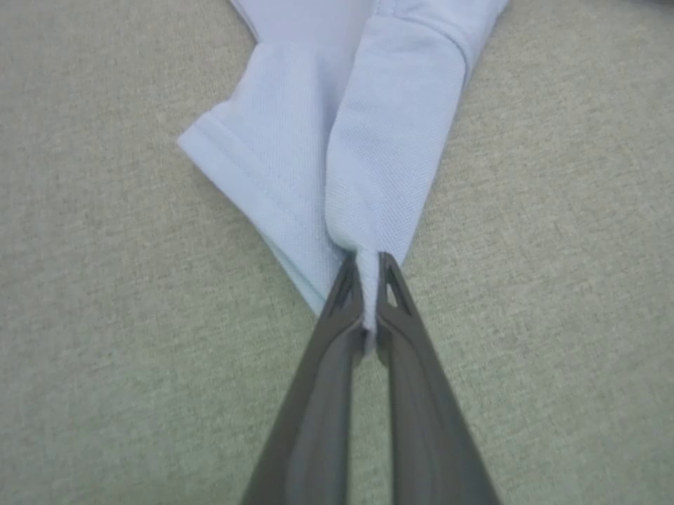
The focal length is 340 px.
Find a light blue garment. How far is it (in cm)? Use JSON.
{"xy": [317, 148], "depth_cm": 13.1}
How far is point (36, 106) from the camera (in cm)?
16.6
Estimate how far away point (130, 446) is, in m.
0.116
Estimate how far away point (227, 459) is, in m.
0.117
